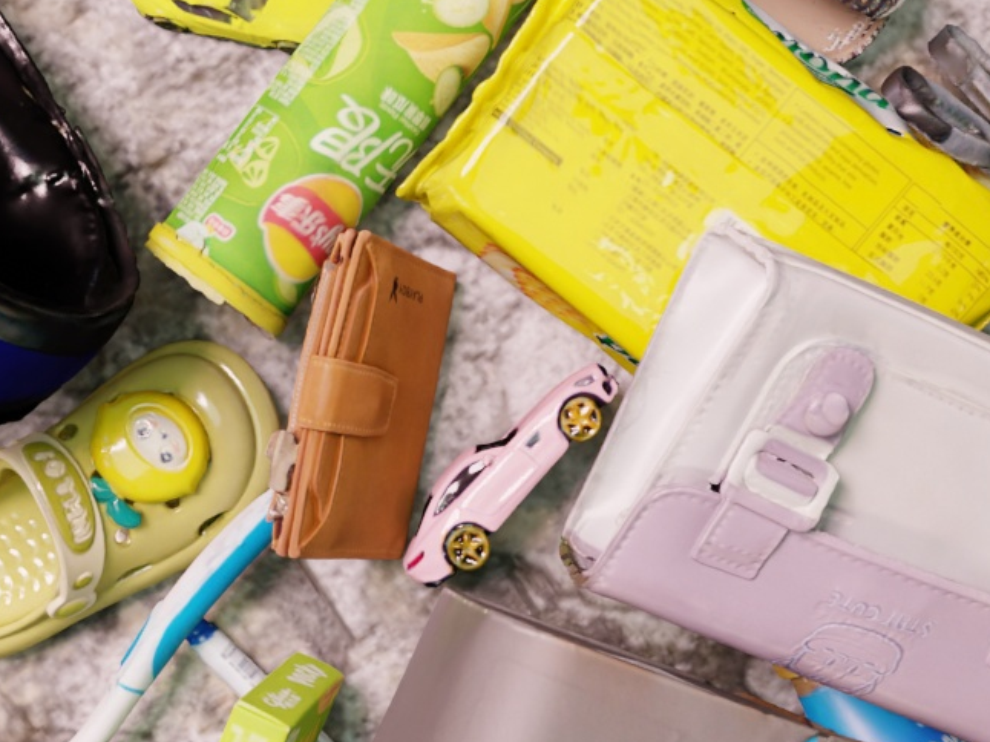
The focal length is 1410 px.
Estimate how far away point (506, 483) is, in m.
0.58
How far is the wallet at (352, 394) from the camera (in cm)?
58.5
